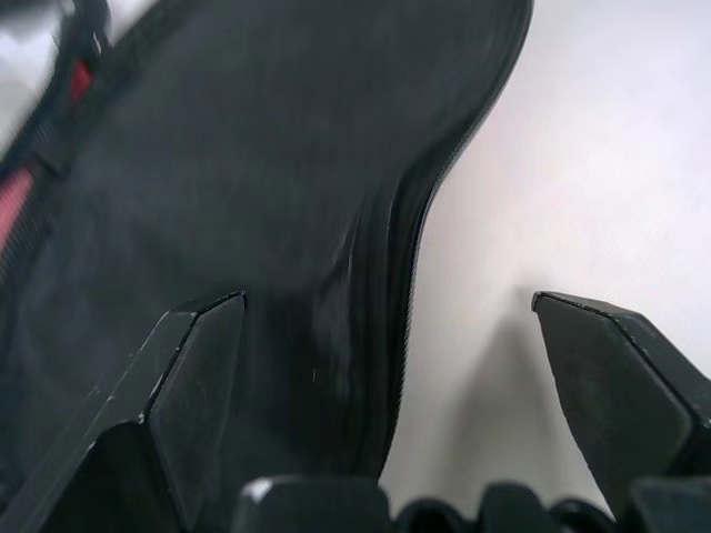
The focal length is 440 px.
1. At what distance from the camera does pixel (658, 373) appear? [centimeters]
I'd estimate 6.6cm.
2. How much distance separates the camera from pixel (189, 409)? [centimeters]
Approximately 6.8cm.
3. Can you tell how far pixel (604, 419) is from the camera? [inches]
The depth is 3.0in.
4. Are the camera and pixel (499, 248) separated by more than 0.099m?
yep
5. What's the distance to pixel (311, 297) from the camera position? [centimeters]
Somewhere near 11.6cm.
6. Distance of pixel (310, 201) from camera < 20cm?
yep
